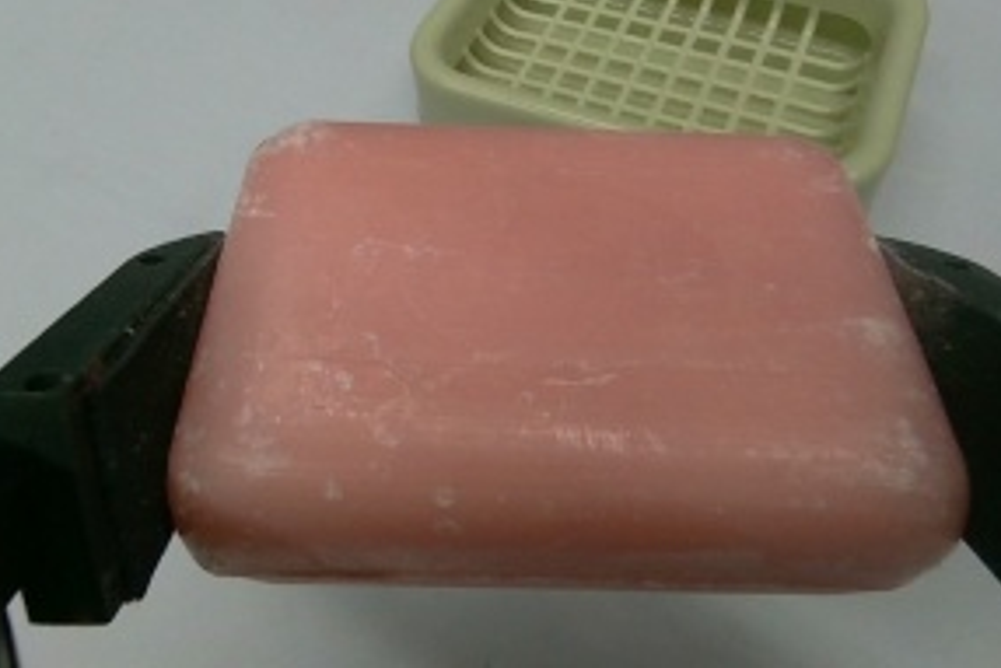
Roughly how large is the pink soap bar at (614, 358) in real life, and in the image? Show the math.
Actual size ≈ 7.2 cm
Edges: (200, 348), (921, 366)
Apparent size = √((921 − 200)² + (366 − 348)²) = 721 px
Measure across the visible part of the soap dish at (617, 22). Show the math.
Actual size ≈ 12.2 cm
Edges: (438, 3), (911, 82)
Apparent size = √((911 − 438)² + (82 − 3)²) = 480 px
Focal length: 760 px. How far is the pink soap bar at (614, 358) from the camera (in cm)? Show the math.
Depth = focal length × actual size ÷ apparent size = 760 × 7.2 ÷ 721 = 7.6 cm
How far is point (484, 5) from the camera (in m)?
0.222
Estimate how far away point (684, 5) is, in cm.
22.9
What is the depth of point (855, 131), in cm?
17.7
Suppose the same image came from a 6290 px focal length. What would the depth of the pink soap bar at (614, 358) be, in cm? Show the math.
Depth = focal length × actual size ÷ apparent size = 6290 × 7.2 ÷ 721 = 62.8 cm
